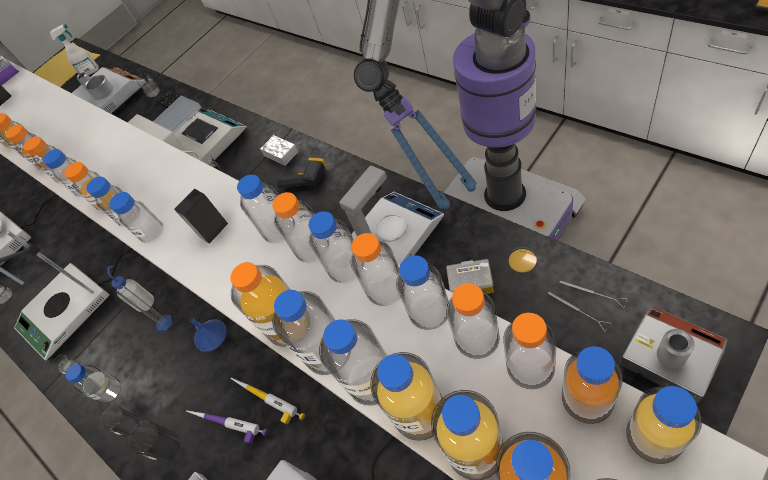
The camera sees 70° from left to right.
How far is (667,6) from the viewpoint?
2205 mm

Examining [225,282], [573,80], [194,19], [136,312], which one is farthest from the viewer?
[194,19]

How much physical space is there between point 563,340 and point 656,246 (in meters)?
1.290

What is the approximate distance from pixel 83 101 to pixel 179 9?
3444mm

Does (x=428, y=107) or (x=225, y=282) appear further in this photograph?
(x=428, y=107)

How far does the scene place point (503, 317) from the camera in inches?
64.58

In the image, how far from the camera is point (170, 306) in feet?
6.404

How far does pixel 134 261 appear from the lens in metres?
2.112

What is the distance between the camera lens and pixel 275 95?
12.604ft

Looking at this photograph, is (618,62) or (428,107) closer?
(618,62)

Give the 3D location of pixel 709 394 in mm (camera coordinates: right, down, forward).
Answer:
(828, 393, 1398)

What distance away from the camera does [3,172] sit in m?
2.627

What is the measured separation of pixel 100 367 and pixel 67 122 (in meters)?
0.825

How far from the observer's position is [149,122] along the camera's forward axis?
2.157 metres

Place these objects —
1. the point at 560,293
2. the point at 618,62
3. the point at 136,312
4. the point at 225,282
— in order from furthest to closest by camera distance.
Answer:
the point at 618,62, the point at 136,312, the point at 560,293, the point at 225,282

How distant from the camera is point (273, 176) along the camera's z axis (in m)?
2.191

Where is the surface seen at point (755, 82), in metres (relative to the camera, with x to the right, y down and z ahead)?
(1.496, -0.634, 2.214)

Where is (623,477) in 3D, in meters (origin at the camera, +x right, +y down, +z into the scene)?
(0.383, 0.380, 0.879)

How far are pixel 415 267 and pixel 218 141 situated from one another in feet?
5.148

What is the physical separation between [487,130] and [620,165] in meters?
1.133

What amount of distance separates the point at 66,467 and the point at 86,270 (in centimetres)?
115.5

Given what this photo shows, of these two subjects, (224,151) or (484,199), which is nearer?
(224,151)

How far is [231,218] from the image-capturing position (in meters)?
1.388
